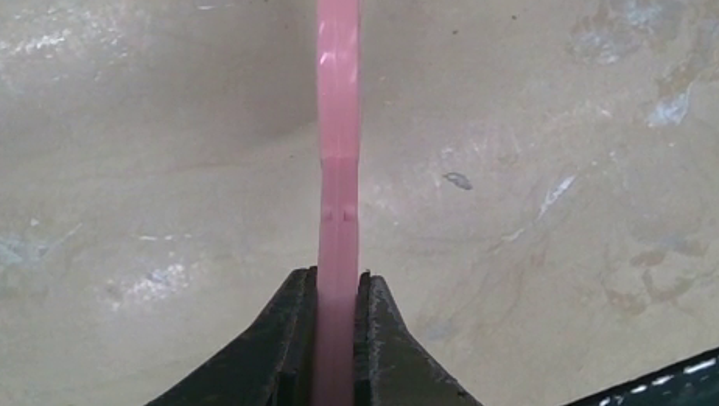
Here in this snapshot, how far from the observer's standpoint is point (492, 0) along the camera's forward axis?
297mm

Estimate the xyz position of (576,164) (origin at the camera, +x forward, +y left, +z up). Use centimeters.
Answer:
(32.5, -10.7, 1.9)

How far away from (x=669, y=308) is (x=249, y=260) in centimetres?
22.3

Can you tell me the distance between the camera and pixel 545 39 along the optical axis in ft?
1.002

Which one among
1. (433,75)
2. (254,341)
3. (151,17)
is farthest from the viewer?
(433,75)

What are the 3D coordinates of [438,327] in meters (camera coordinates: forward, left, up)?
(0.339, -0.040, -0.062)

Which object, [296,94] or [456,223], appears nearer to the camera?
[296,94]

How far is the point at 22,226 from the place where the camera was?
0.298 m

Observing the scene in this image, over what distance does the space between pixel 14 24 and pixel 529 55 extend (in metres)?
0.224

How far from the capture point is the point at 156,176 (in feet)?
0.983

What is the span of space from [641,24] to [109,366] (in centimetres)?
30.0

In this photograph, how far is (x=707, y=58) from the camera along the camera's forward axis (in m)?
0.319

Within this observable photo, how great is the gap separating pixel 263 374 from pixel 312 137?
0.221 m

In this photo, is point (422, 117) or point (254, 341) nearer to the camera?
point (254, 341)

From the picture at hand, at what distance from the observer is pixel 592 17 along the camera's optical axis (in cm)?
30.6

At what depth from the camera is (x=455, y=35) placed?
0.299m

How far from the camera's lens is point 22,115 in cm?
28.5
